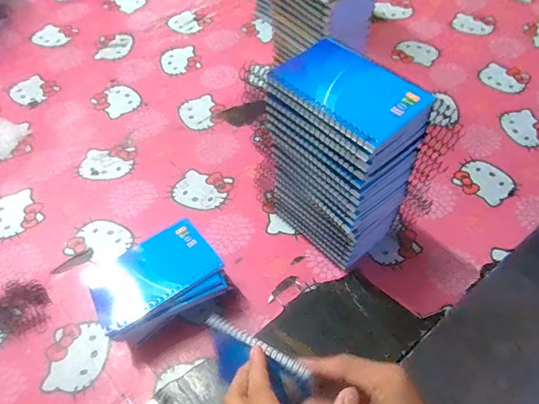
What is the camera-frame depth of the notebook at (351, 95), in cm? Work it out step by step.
Edge pixels: (295, 56), (407, 131)
Actual size across the view ≈ 12.1 cm
Apparent size = sqrt((407 - 295)^2 + (131 - 56)^2) = 135 px
Focal length ≈ 410 px
Distance from the camera = focal length * actual size / apparent size = 410 * 12.1 / 135 = 36.7 cm
